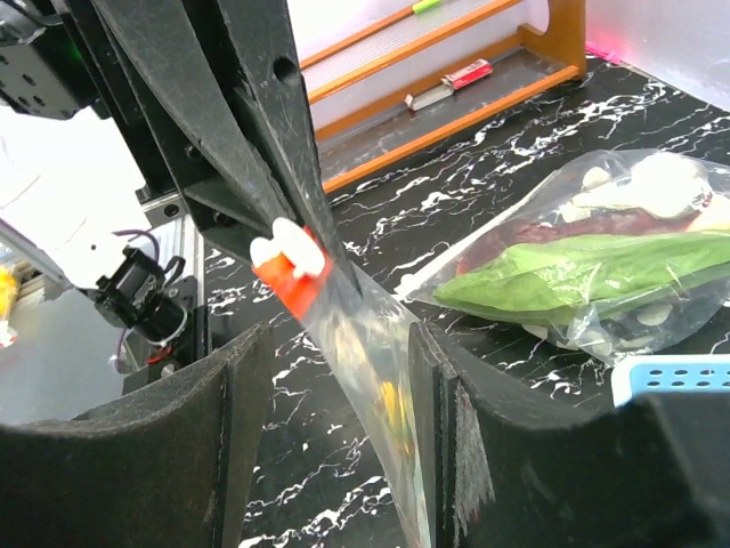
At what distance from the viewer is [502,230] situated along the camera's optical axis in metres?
0.445

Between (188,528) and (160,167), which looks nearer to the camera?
(188,528)

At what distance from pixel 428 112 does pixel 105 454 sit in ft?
2.554

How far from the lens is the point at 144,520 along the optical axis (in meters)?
0.063

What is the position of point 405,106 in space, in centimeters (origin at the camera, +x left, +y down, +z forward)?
(-7.0, -30.3, 79.3)

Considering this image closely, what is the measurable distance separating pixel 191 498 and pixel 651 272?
37.7 centimetres

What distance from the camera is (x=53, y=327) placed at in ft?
2.518

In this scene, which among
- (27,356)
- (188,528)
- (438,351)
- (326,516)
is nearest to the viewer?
(188,528)

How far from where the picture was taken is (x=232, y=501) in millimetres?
99

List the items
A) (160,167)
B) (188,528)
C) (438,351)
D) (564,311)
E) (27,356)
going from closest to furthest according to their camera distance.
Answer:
(188,528) → (438,351) → (160,167) → (564,311) → (27,356)

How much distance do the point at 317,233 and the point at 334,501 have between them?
337 mm

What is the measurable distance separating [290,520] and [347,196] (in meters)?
0.452

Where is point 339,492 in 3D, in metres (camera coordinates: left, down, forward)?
(0.024, 0.195, 0.407)

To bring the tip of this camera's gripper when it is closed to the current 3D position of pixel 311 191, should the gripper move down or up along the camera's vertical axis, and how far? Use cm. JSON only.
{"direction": "up", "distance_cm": 4.5}

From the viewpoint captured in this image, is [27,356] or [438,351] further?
[27,356]

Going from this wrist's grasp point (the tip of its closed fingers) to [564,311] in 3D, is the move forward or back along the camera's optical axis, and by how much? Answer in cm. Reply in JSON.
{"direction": "forward", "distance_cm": 21.2}

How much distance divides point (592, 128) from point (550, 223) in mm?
262

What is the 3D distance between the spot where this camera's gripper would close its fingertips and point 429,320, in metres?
0.354

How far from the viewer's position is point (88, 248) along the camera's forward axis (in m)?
0.488

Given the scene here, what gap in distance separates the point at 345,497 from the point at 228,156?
1.164 ft

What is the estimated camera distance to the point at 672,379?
1.018ft

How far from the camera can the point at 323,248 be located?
0.146m

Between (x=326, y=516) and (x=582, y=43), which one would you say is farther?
(x=582, y=43)

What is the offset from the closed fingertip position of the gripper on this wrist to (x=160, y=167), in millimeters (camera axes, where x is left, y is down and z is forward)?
(75, -61, 30)

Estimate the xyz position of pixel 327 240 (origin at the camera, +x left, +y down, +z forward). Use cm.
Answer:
(1.2, -1.2, 14.5)

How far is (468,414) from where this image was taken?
0.077 metres

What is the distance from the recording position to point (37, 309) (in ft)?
2.705
